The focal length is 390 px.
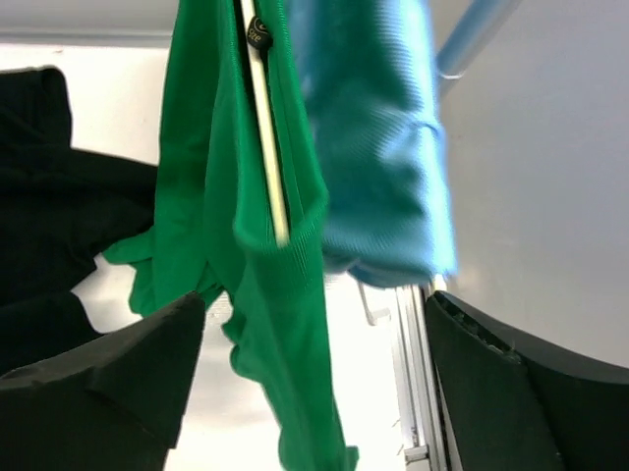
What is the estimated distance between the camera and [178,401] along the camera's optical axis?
119 millimetres

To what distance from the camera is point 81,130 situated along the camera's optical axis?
1.781 feet

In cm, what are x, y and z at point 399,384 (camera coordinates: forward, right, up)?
(55.6, 11.6, -21.1)

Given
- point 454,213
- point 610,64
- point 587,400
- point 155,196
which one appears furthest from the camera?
point 454,213

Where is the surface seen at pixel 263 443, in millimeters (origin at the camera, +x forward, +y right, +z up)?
(507, -73, -271)

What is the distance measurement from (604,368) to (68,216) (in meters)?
0.560

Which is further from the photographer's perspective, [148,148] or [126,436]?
[148,148]

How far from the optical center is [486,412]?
0.319ft

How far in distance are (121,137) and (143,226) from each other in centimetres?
14.7

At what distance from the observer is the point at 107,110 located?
0.556 meters

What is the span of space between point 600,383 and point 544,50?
0.378m

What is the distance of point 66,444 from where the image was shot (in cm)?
6.7

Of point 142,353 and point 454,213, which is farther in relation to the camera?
point 454,213

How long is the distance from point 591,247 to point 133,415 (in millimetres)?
356

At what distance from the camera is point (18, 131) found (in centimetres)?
49.6

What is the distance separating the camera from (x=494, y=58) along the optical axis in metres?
0.410

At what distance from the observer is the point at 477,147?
18.06 inches
